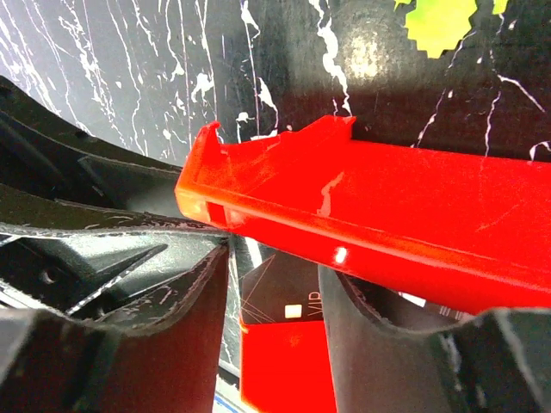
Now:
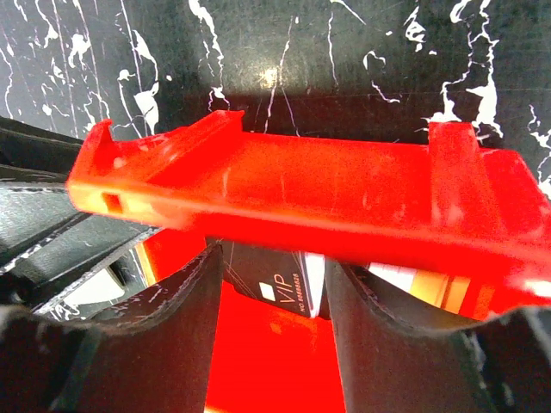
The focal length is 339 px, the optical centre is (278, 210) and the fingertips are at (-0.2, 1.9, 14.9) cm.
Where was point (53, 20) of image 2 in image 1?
[181, 58]
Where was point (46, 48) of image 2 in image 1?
[172, 82]
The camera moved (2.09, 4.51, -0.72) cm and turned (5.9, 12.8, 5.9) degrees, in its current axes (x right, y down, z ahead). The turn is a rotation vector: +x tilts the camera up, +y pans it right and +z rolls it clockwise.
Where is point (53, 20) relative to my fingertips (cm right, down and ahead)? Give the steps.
Same point in image 1: (181, 58)
Lens distortion: small
With the camera's turn undone = (181, 58) rotated by (-5.9, -12.8, -5.9) degrees = (83, 101)
Disparity in y = 101 − 20 = 81 px
Pixels from centre = 101 − 210 = -109 px
Depth = (focal length × move down − pixels from centre × move ahead) / disparity = (339 × 4.51 − (-109) × (-0.72)) / 81 = (1528.89 − 78.48) / 81 = 1450.41 / 81 = 17.9 cm
Right of the camera ≈ -12.1 cm
Down from the camera ≈ -10.2 cm
From the fingertips = (right, down, depth) − fingertips = (-12.1, -10.2, 17.9) − (-0.2, 1.9, 14.9) = (-11.9, -12.1, 3.0) cm
Would the fingertips close on that exact spot? no
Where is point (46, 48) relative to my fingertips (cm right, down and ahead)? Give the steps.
Same point in image 1: (172, 82)
Lens distortion: small
With the camera's turn undone = (172, 82) rotated by (-5.9, -12.8, -5.9) degrees = (74, 126)
Disparity in y = 126 − 48 = 78 px
Pixels from centre = 126 − 210 = -84 px
Depth = (focal length × move down − pixels from centre × move ahead) / disparity = (339 × 4.51 − (-84) × (-0.72)) / 78 = (1528.89 − 60.48) / 78 = 1468.41 / 78 = 18.8 cm
Right of the camera ≈ -13.1 cm
Down from the camera ≈ -9.1 cm
From the fingertips = (right, down, depth) − fingertips = (-13.1, -9.1, 18.8) − (-0.2, 1.9, 14.9) = (-12.9, -11.0, 3.9) cm
Would the fingertips close on that exact spot? no
